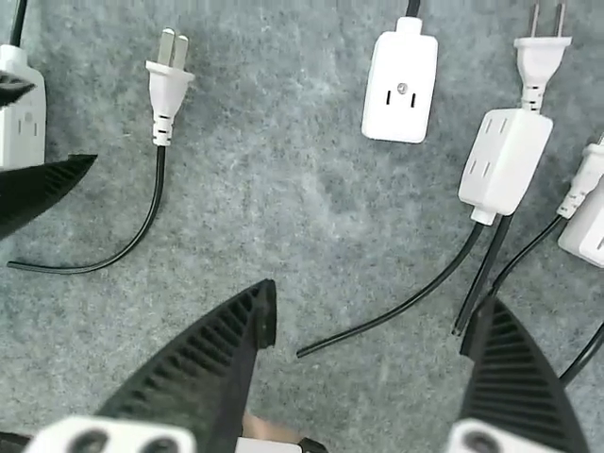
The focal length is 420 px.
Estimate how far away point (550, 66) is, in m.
0.21
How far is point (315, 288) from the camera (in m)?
0.24
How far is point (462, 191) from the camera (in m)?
0.22
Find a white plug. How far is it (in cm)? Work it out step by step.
Location: (401, 80)
Endpoints: (369, 74), (434, 84)
Span in pixels = sqrt((434 - 369)^2 + (84 - 74)^2) = 66 px
True span: about 3.1 cm
Depth = focal length * true span / span in pixels = 420 * 3.1 / 66 = 19.7 cm
